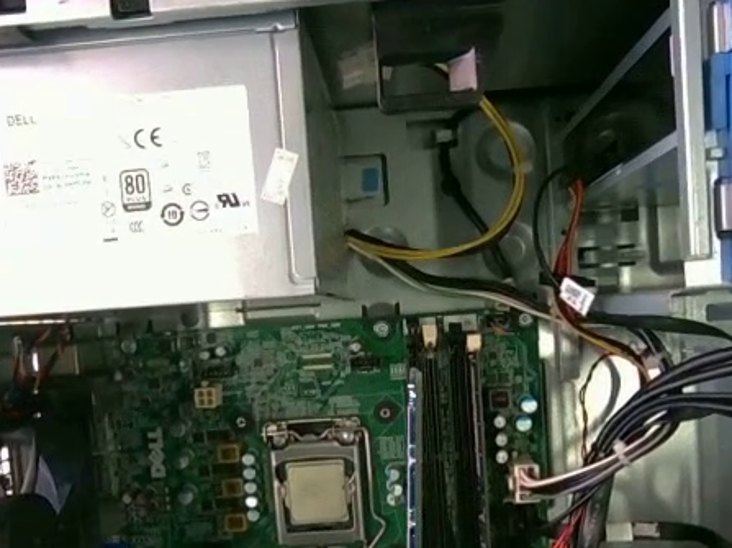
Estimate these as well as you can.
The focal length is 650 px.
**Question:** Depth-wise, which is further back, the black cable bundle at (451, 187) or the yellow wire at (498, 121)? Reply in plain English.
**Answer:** I think the black cable bundle.

